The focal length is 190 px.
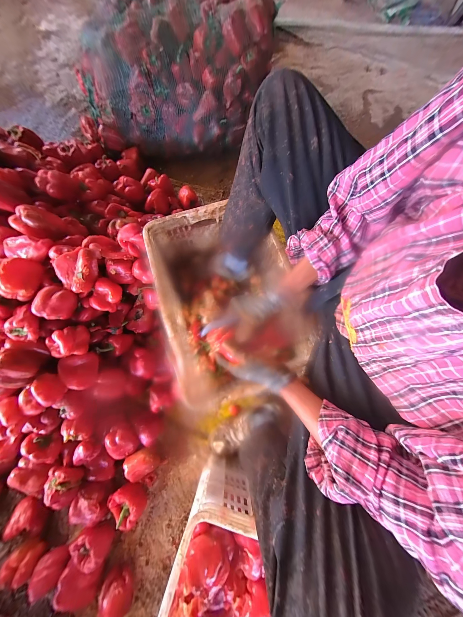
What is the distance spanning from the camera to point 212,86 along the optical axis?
61.2 cm

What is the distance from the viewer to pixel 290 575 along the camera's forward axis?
0.209 m

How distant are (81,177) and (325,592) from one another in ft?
3.232

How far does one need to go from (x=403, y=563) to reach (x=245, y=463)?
1.062 ft

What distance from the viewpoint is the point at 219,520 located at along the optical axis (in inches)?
14.16

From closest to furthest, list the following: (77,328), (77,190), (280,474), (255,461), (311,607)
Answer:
(311,607)
(280,474)
(255,461)
(77,328)
(77,190)

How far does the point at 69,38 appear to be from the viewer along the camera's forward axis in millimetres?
749

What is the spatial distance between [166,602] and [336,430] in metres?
0.438

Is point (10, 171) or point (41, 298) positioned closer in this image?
point (41, 298)

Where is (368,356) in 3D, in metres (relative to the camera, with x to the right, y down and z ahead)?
(0.178, 0.063, 0.253)

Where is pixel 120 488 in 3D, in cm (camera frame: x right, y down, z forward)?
(-32.2, 52.3, 56.5)

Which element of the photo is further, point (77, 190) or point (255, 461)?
point (77, 190)

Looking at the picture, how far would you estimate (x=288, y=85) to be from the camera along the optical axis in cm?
29.7

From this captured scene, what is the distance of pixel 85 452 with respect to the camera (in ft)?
1.801

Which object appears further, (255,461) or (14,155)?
(14,155)

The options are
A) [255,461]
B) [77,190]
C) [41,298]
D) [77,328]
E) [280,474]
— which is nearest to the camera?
[280,474]

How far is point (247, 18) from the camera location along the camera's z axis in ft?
1.786

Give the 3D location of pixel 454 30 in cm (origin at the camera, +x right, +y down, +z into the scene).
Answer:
(102.9, -128.7, 90.0)

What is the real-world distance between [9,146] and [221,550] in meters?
1.171

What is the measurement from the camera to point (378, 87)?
892mm

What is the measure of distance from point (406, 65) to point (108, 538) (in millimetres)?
2133

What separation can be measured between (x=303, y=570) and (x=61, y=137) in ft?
4.569

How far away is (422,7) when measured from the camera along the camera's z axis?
3.196 feet
